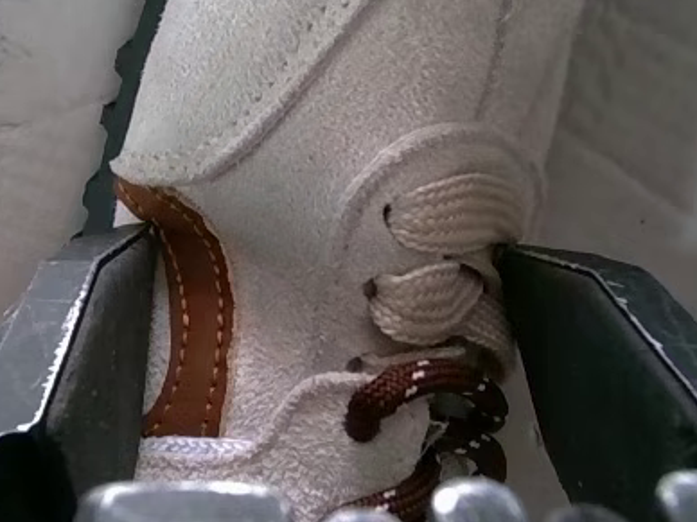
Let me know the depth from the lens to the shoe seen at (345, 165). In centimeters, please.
Approx. 8.7 cm

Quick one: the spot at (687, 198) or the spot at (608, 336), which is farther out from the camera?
The spot at (687, 198)

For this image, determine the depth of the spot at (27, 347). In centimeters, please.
Approx. 6.6 cm

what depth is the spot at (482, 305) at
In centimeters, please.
Approx. 9.9 cm

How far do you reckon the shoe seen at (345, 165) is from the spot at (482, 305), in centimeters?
Approx. 2.8 cm

